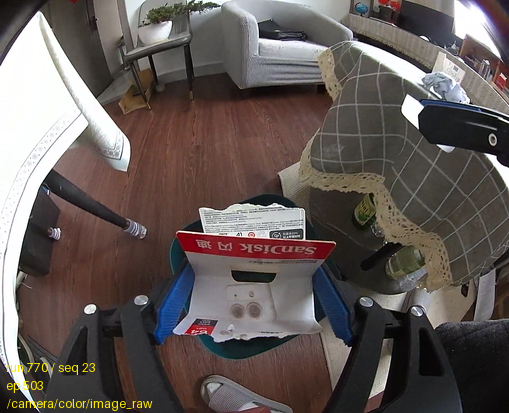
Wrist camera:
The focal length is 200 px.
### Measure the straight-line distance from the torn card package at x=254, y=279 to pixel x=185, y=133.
Approximately 0.925 metres

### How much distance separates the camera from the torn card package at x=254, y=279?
Approximately 0.116 metres

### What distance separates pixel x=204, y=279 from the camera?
Approximately 0.117 metres

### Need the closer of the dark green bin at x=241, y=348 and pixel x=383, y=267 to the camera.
The dark green bin at x=241, y=348

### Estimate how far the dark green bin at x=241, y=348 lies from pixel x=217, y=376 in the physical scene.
Approximately 0.314 metres

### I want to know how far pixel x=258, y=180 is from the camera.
Approximately 0.709 metres

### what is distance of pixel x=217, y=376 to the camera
Approximately 0.372 metres

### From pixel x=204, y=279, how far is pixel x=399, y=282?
Approximately 0.513 metres

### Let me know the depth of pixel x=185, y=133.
Approximately 0.868 metres

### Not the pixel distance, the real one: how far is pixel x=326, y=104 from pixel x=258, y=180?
Approximately 0.772 metres

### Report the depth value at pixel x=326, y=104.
Approximately 1.029 metres

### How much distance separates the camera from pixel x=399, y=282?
Approximately 0.382 metres

